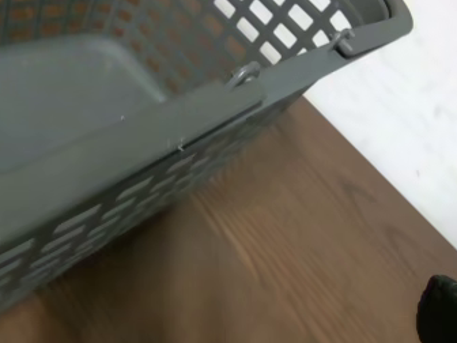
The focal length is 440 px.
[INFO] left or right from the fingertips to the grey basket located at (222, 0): right
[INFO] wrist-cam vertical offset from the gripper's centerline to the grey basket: up by 0.2 inches
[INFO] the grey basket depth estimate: 17.5 inches
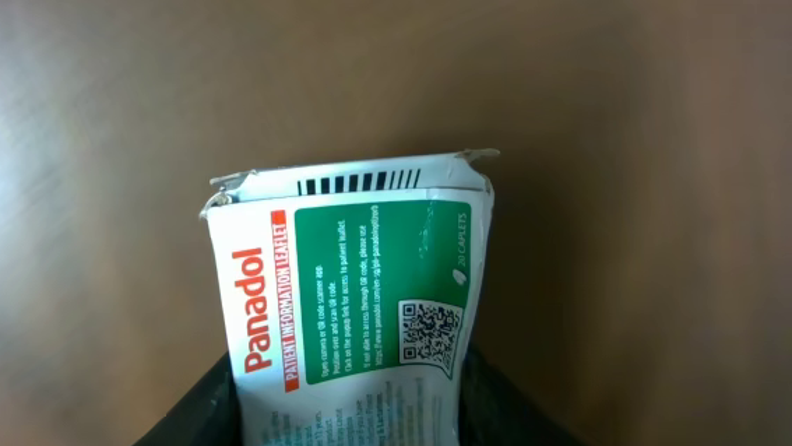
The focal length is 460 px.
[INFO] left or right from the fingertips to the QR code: right
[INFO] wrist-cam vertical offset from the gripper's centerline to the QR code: up by 0.8 inches
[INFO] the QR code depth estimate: 3.2 inches
